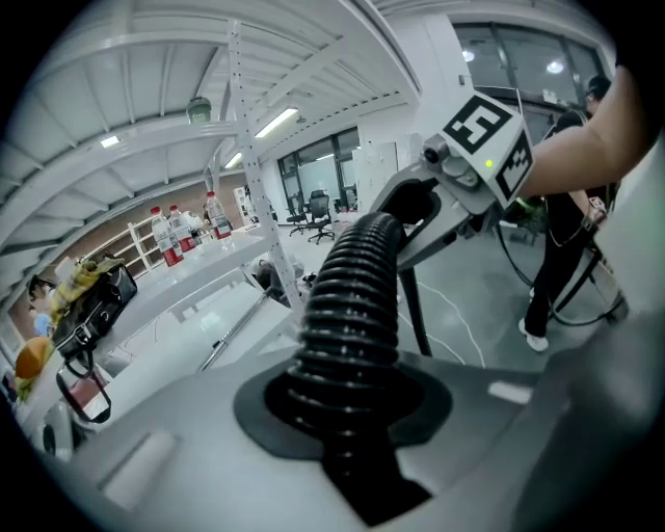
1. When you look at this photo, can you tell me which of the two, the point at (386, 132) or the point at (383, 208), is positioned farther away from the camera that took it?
The point at (386, 132).
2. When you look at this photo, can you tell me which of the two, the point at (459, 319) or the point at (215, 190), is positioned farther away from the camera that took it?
The point at (459, 319).
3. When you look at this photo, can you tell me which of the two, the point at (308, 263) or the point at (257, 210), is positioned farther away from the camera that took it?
The point at (308, 263).
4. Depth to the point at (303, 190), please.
Approx. 486.5 cm.
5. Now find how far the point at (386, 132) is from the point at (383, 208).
Approx. 367.6 cm.
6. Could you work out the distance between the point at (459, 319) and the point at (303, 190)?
Approx. 529.5 cm.
